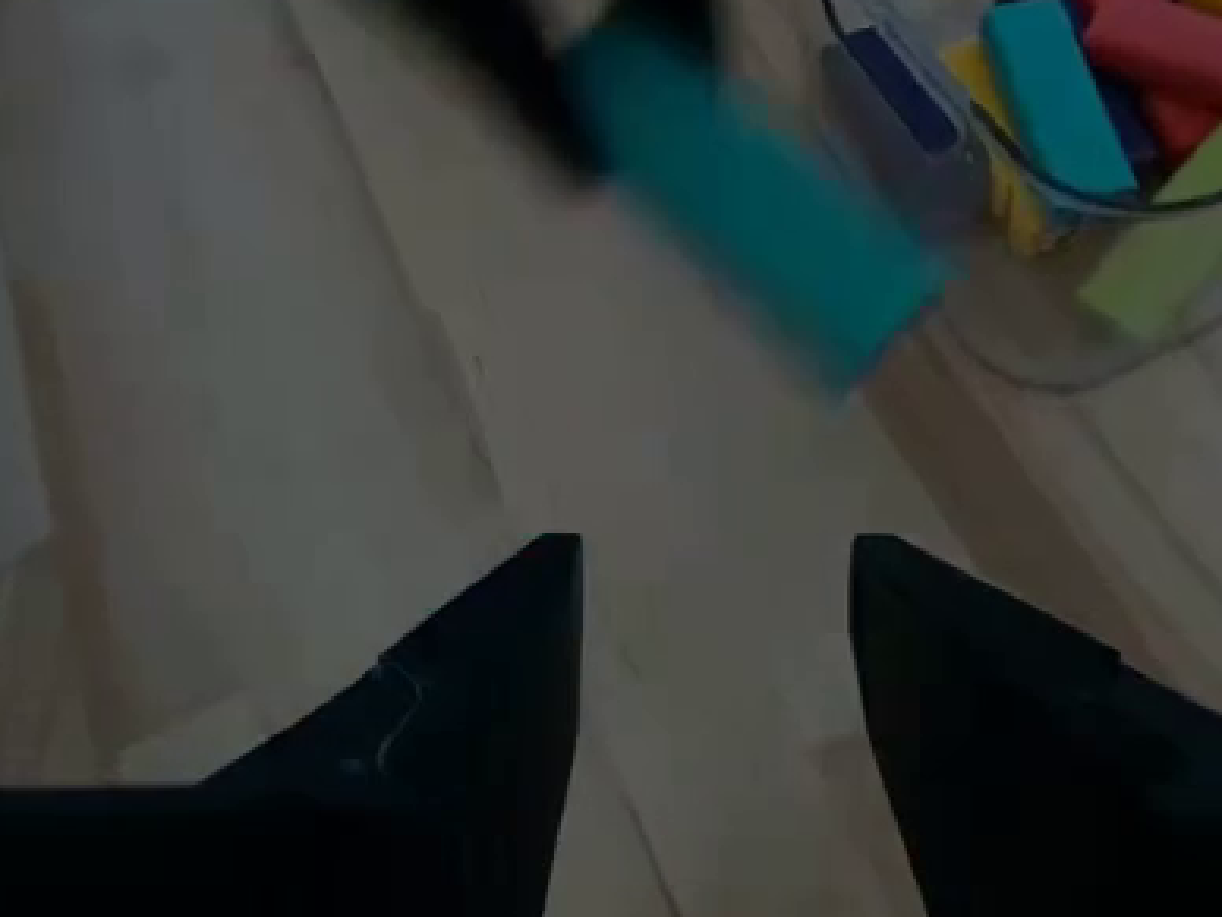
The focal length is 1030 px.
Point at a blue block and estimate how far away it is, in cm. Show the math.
Pixel: (1040, 67)
Edge pixels: (1015, 118), (1094, 86)
Apparent size = sqrt((1094 - 1015)^2 + (118 - 86)^2) = 85 px
Physical size ≈ 2.5 cm
Distance = focal length * physical size / apparent size = 1030 * 2.5 / 85 = 30.3 cm
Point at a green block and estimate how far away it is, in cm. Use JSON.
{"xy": [1166, 256], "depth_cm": 28.6}
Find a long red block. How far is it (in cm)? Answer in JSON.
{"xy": [1188, 51], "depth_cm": 30.0}
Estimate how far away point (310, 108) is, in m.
0.393
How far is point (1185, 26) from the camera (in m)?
0.303
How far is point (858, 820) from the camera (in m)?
0.258
